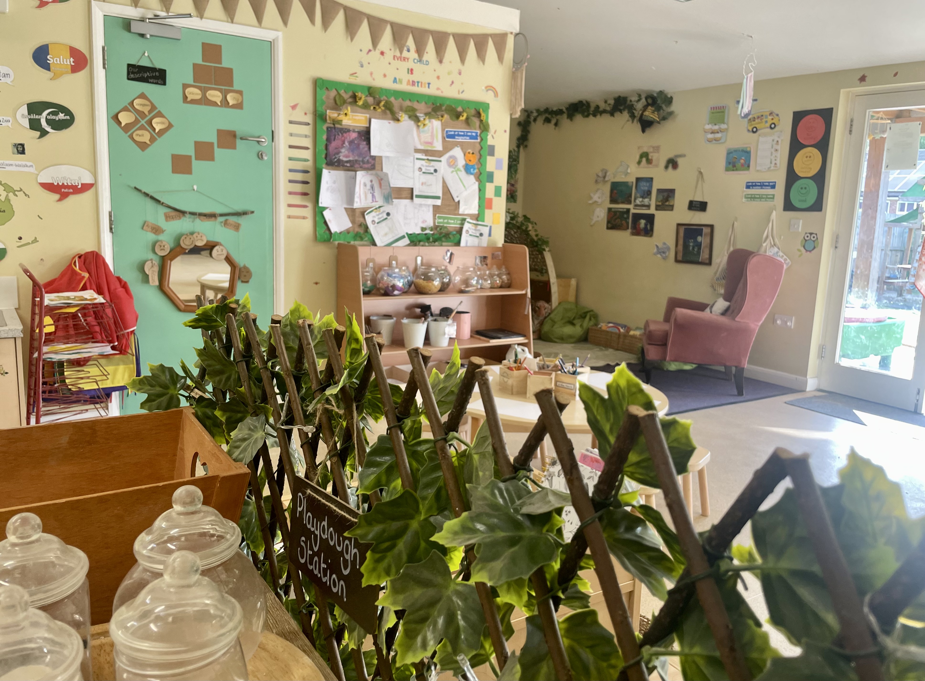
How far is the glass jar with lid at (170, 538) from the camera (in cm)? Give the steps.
Opposite edges: (117, 590), (260, 640)
Physical size ≈ 16.7 cm
Size in pixels = √((260 − 117)² + (640 − 590)²) = 151 px
Focal length ≈ 710 px
Distance from the camera = focal length × physical size ÷ size in pixels = 710 × 16.7 ÷ 151 = 78.5 cm
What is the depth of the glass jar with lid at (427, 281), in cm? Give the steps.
Opposite edges: (428, 265), (428, 294)
Physical size ≈ 18.0 cm
Size in pixels = 294 − 265 = 29 px
Distance from the camera = focal length × physical size ÷ size in pixels = 710 × 18.0 ÷ 29 = 440.7 cm
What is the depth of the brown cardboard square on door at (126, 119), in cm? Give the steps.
Opposite edges: (118, 110), (133, 128)
Physical size ≈ 11.7 cm
Size in pixels = √((133 − 118)² + (128 − 110)²) = 23 px
Distance from the camera = focal length × physical size ÷ size in pixels = 710 × 11.7 ÷ 23 = 361.2 cm
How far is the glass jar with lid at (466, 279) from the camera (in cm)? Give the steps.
Opposite edges: (452, 281), (480, 281)
Physical size ≈ 18.2 cm
Size in pixels = 480 − 452 = 28 px
Distance from the camera = focal length × physical size ÷ size in pixels = 710 × 18.2 ÷ 28 = 461.5 cm
